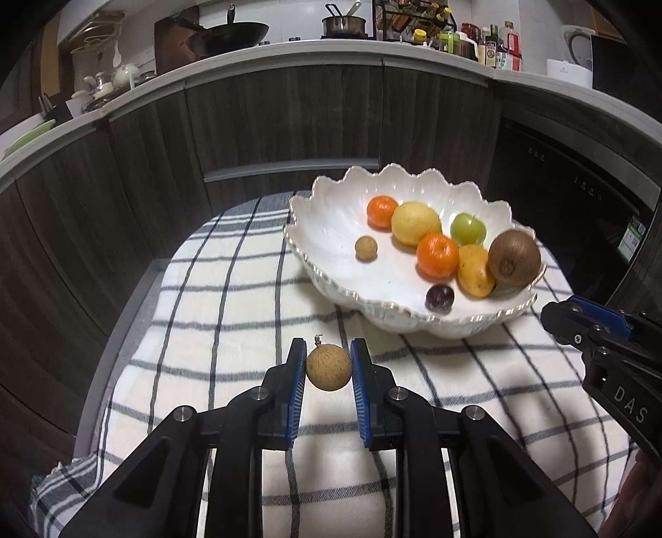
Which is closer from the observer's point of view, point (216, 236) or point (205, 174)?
point (216, 236)

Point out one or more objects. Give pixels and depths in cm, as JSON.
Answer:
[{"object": "checked cloth", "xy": [231, 314], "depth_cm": 24.6}, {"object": "small brown fruit", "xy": [329, 367], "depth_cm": 10.8}]

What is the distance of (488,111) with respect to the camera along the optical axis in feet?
1.893

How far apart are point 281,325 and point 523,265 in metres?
0.232

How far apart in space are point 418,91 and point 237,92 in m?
0.535

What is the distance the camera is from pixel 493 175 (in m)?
0.687

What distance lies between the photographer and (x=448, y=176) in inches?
30.24

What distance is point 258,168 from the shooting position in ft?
2.446

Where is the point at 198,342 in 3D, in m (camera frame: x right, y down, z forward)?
(-0.126, 0.059, 0.220)

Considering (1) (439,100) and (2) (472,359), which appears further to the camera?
(1) (439,100)

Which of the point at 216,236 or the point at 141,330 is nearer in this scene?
the point at 216,236

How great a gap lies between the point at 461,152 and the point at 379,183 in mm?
591

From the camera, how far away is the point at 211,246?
1.100 ft

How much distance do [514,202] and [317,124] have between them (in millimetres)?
651

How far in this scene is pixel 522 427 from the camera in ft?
0.464

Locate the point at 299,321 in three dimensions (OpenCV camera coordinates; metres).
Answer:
(-0.027, 0.038, 0.239)

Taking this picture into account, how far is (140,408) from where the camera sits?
16.3 centimetres

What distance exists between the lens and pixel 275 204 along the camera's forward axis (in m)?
0.415
